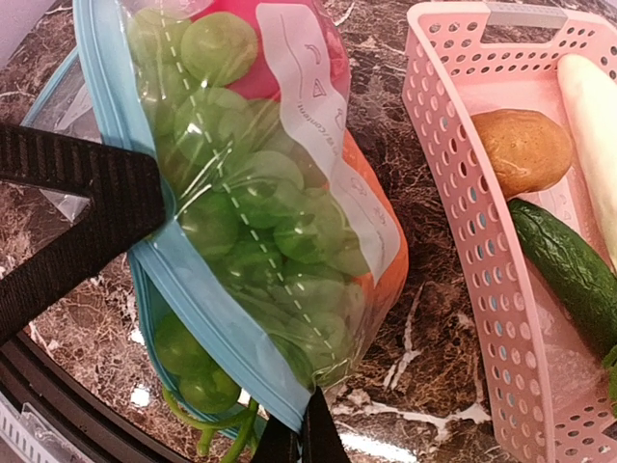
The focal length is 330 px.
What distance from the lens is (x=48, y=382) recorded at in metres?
0.204

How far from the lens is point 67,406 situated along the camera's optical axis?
199 mm

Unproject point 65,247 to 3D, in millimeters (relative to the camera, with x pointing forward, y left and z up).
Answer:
(52, 45, -3)

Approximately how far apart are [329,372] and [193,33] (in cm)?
9.8

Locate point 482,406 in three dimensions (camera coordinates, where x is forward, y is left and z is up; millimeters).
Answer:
(179, -124, -118)

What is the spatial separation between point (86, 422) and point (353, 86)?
34.4 cm

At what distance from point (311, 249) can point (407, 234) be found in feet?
0.476

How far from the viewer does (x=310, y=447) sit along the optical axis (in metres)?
0.062

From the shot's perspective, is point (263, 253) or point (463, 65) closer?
point (263, 253)

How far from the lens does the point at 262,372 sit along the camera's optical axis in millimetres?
72

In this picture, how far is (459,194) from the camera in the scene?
175 millimetres

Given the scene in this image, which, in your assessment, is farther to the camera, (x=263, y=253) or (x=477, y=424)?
(x=477, y=424)

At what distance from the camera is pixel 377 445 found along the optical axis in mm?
180

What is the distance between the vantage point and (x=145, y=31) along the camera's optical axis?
0.061 metres

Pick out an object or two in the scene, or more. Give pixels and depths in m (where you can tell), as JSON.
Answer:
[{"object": "cucumber", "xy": [569, 270], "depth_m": 0.161}, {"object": "zipper", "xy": [207, 308], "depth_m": 0.068}, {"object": "clear zip-top bag", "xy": [289, 192]}, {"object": "potato", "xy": [524, 149], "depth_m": 0.157}]

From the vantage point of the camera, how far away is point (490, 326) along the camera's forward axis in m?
0.169

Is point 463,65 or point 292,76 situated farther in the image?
point 463,65

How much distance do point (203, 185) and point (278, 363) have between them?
4.5 centimetres
